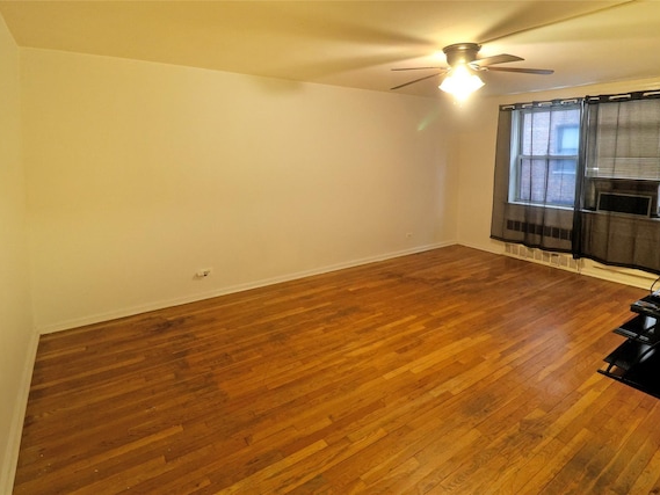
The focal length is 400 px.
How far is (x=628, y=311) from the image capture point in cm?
378

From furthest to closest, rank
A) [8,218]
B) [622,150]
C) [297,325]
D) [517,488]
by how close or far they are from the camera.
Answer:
1. [622,150]
2. [297,325]
3. [8,218]
4. [517,488]

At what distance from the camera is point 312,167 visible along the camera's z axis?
4812 mm

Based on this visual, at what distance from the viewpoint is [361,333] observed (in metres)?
3.43

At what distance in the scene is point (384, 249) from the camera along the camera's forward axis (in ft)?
18.8

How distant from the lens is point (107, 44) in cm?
308

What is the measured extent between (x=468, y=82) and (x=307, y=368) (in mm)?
2454

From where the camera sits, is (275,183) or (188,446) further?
(275,183)

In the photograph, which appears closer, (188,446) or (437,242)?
(188,446)

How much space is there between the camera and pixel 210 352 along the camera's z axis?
10.3 feet

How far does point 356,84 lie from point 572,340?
11.4 feet

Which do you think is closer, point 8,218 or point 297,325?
point 8,218

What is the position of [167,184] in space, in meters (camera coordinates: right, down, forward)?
(-1.57, -0.61, 3.90)

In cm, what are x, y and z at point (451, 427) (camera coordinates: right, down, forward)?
(69, 102, 224)

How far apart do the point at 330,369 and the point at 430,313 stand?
1.37m

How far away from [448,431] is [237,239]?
9.81 feet

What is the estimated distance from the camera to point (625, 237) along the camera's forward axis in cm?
449

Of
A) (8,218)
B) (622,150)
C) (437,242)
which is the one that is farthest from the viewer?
(437,242)

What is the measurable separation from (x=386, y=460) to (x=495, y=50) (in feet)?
9.80

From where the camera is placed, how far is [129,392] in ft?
8.67

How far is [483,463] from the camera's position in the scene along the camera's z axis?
1.98m

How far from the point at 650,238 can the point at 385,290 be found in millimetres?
2967

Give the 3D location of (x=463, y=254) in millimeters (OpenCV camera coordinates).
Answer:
(2017, 105, 5957)
